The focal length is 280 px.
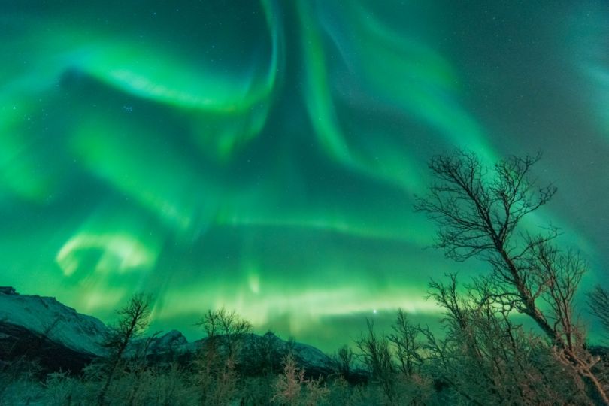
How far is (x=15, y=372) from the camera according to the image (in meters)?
30.9

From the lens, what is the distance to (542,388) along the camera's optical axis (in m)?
6.27

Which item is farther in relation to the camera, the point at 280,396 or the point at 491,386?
the point at 280,396

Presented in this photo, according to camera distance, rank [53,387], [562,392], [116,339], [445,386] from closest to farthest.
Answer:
[562,392] → [116,339] → [53,387] → [445,386]

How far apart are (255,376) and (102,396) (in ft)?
83.7

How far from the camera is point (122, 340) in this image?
29.1 metres

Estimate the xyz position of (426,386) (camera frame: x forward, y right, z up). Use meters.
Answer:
(27.95, 12.14, -18.26)

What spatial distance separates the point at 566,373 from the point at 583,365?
4.16ft

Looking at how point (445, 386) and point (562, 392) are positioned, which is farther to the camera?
point (445, 386)

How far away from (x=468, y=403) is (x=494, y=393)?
3.79ft

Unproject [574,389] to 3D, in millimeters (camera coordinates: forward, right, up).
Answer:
(6402, 6132, -4234)

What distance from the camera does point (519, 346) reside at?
703 centimetres

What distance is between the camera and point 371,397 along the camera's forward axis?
122ft

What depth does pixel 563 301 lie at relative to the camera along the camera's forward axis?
7.04 m

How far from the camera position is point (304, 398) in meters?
30.3

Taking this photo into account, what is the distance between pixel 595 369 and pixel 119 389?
3863 cm

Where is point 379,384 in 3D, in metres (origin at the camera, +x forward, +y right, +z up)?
(38.47, 10.23, -24.82)

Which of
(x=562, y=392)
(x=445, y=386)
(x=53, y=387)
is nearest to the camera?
(x=562, y=392)

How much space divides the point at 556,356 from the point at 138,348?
3917cm

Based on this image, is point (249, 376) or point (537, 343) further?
point (249, 376)

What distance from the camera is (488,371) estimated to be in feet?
23.1

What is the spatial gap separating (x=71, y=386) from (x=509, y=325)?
41.5m

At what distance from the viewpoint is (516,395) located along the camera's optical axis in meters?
6.41
